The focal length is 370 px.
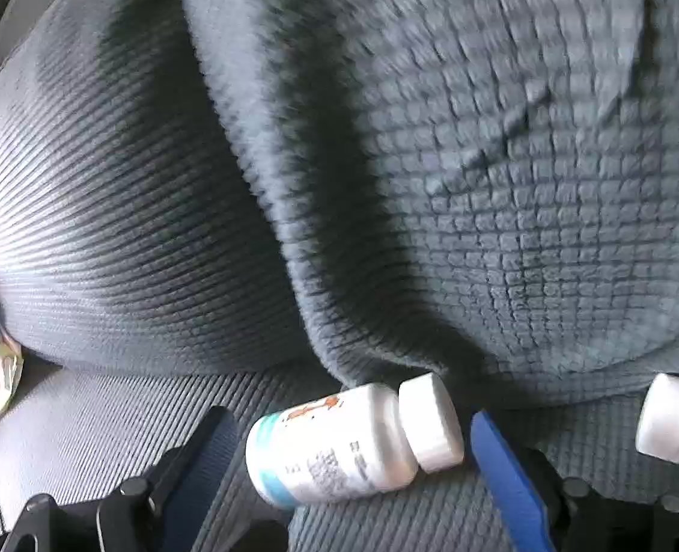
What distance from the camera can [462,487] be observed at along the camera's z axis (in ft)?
0.518

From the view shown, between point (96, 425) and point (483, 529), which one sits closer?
point (483, 529)

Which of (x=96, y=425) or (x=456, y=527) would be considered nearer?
(x=456, y=527)

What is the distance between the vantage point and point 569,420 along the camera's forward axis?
15.4 cm

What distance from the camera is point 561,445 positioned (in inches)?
5.81

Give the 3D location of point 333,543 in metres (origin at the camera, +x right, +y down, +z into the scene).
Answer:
(-0.005, 0.144, 0.163)

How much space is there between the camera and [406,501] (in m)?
0.165

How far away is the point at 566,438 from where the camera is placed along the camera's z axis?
0.487 ft

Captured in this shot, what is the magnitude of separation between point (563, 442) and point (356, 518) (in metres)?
0.118

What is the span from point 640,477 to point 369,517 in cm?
14.6

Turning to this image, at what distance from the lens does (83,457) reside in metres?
0.264

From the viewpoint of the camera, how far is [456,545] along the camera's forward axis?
0.453 feet

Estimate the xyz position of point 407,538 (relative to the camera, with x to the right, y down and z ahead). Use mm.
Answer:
(34, 132, 151)

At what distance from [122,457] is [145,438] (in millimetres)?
32

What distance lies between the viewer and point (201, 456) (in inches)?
3.30

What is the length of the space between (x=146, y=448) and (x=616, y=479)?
0.315m

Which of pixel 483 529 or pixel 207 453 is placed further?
pixel 483 529
